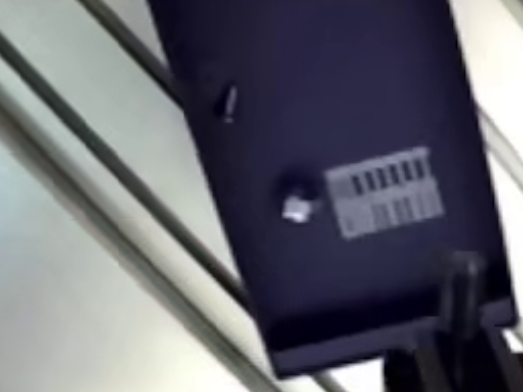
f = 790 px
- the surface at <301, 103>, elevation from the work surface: 0.0cm.
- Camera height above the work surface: 36.7cm.
